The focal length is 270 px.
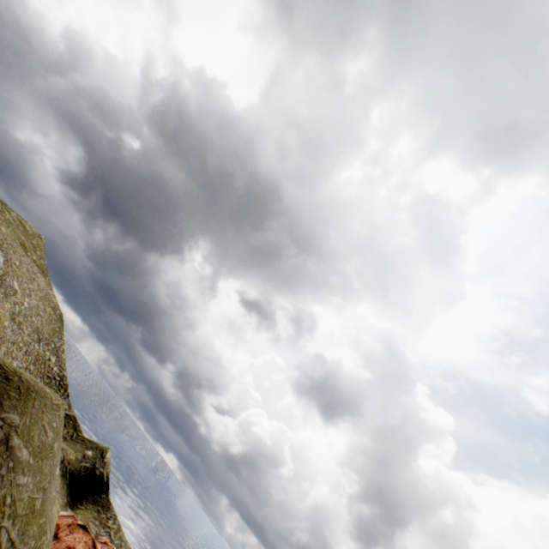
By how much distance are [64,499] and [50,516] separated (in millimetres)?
13111

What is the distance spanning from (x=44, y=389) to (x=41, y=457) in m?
4.94

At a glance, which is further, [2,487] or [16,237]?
[16,237]

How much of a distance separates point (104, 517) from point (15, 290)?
32.5 m

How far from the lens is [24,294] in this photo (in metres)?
42.6

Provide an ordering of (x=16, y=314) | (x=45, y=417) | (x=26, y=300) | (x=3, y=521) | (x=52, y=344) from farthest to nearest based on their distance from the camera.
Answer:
(x=52, y=344) > (x=26, y=300) > (x=16, y=314) > (x=45, y=417) > (x=3, y=521)

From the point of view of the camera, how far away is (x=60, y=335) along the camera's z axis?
49812 mm

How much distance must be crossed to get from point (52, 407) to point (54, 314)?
126ft

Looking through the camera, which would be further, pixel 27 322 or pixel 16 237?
pixel 16 237

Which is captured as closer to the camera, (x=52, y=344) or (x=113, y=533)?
(x=113, y=533)

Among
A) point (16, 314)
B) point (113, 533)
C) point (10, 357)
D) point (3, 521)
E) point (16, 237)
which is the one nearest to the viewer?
point (3, 521)

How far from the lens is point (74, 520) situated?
22750 millimetres

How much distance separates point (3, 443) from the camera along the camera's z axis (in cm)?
1645

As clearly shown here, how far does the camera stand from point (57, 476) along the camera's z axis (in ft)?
70.7

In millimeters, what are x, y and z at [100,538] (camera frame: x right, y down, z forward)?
(-15316, 23258, 24203)

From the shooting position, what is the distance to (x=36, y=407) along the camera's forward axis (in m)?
20.0

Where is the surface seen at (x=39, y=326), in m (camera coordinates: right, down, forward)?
(-37.71, 8.34, 44.12)

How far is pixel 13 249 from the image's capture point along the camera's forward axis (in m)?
42.9

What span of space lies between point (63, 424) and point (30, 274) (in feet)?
120

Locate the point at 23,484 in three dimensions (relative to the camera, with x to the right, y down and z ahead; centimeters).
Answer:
(-1557, 1301, 1703)

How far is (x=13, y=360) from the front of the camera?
1419 inches

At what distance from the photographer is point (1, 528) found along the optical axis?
49.8 ft

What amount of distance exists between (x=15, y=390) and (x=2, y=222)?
147ft
